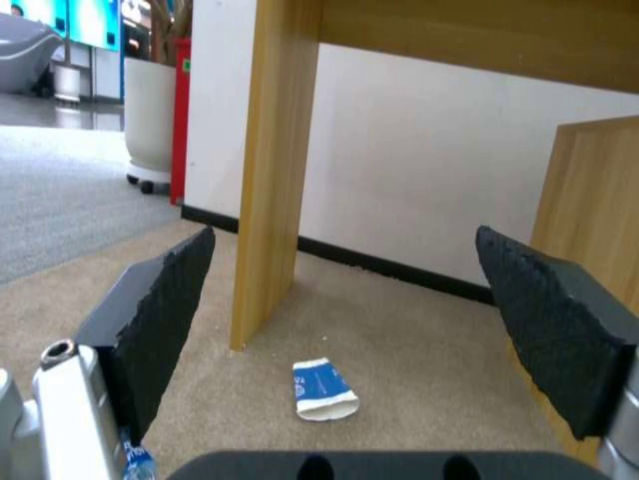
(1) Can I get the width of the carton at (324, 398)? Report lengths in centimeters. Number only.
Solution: 10.6
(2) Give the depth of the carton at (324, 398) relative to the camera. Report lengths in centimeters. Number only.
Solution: 58.4
